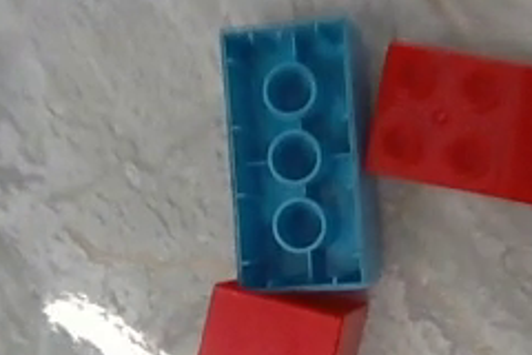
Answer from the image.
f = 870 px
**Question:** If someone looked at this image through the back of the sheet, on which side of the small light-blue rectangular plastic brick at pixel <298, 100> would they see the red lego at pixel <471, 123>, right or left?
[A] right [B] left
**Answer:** [B]

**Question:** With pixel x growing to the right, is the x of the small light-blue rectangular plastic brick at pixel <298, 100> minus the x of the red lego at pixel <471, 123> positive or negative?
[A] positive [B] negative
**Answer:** [B]

